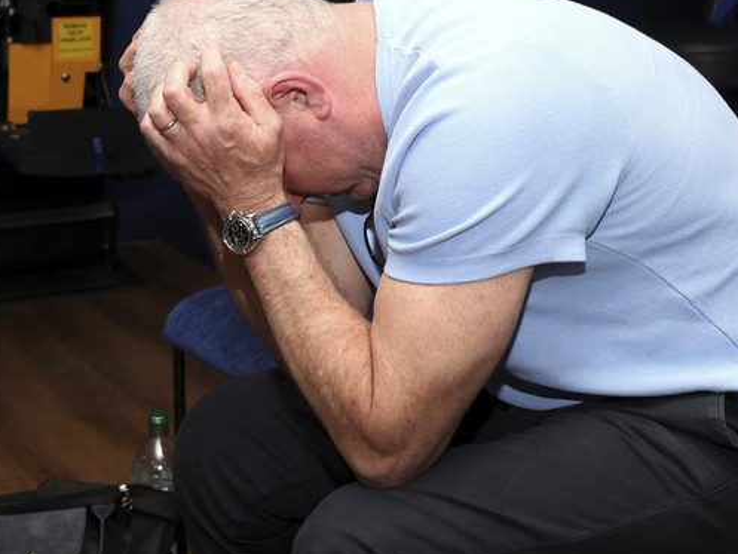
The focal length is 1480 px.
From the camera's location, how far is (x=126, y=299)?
4.00 metres

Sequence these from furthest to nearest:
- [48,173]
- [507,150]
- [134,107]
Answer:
1. [48,173]
2. [134,107]
3. [507,150]

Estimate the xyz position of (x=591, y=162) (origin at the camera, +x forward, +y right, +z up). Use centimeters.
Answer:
(134, 20, 10)

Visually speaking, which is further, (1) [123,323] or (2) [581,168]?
(1) [123,323]

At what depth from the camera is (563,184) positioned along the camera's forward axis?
4.34ft

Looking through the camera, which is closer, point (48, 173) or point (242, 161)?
point (242, 161)

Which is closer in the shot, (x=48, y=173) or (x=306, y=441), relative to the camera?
(x=306, y=441)

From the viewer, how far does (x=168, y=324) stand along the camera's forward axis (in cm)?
235

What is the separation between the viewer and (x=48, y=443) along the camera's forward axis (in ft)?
9.90

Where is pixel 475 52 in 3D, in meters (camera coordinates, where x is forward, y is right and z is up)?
(1.35, 0.10, 0.21)

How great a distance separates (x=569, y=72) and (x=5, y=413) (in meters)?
2.13

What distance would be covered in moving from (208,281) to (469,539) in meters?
2.86

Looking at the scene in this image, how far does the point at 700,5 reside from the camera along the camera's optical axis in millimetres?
4549

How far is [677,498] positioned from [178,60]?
0.64 m

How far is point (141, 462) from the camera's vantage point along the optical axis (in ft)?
8.81

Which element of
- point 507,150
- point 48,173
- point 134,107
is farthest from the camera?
point 48,173

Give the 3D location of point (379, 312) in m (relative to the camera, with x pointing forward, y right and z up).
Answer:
(1.38, 0.01, -0.03)

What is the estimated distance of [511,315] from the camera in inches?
52.7

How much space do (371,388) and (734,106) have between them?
3115mm

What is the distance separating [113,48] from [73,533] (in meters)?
2.21

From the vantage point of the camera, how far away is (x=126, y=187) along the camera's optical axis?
4534mm

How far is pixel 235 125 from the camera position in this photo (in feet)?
4.63

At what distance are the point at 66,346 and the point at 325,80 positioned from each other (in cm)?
232
